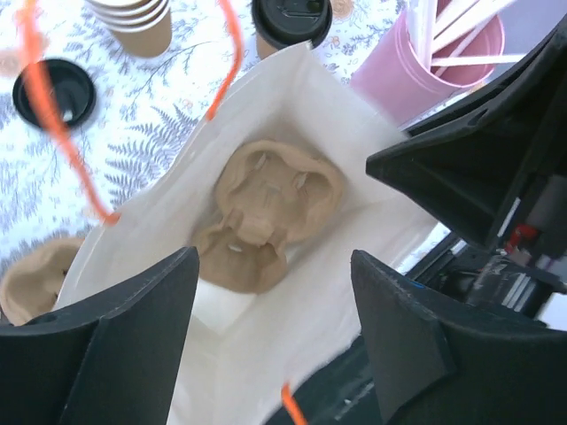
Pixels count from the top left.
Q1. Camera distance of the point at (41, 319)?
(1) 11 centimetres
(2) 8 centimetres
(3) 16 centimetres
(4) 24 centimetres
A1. 2

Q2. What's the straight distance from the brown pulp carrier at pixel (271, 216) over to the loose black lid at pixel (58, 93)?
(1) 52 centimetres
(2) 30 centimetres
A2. 2

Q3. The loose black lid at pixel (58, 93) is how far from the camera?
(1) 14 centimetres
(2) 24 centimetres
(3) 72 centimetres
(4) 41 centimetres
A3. 4

